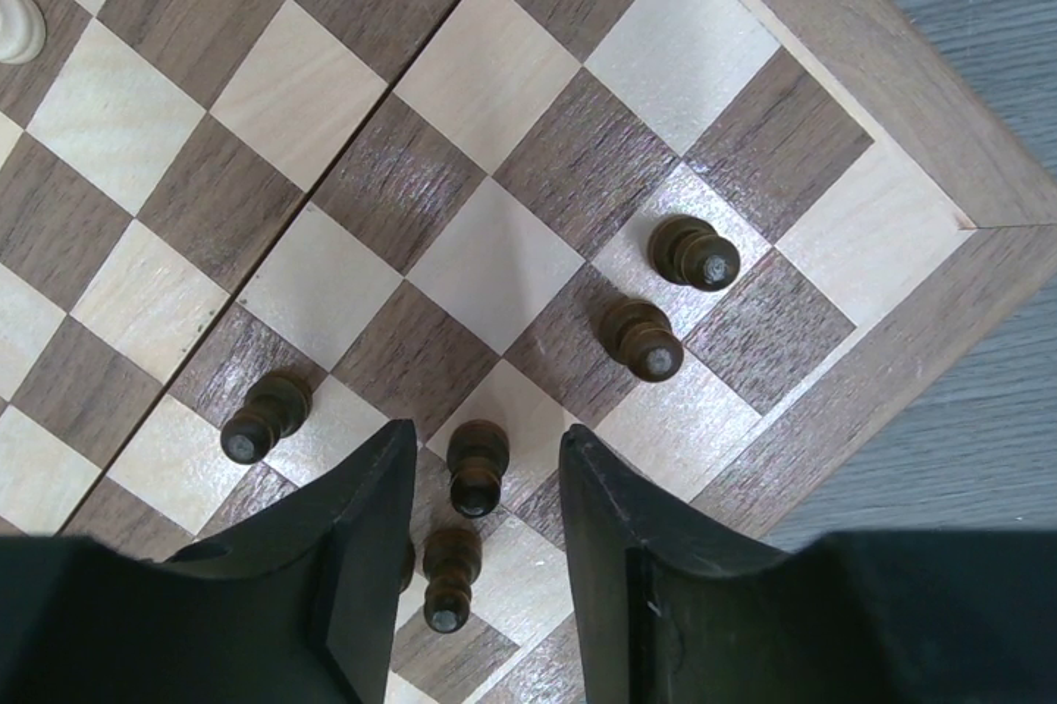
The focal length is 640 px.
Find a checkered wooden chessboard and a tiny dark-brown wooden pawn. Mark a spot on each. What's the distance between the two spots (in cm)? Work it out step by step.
Checkered wooden chessboard: at (336, 189), depth ~ 14.4 cm
Tiny dark-brown wooden pawn: at (454, 543), depth ~ 16.2 cm
Gap in the image plane ~ 8.9 cm
Depth gap = 16.2 - 14.4 = 1.8 cm
Total distance = sqrt(gap in the image plane**2 + depth gap**2) = sqrt(8.9**2 + 1.8**2) = 9.1 cm
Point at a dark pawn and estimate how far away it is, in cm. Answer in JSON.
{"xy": [272, 414], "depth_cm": 14.0}
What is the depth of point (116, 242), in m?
0.15
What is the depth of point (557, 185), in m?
0.14
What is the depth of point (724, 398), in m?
0.16
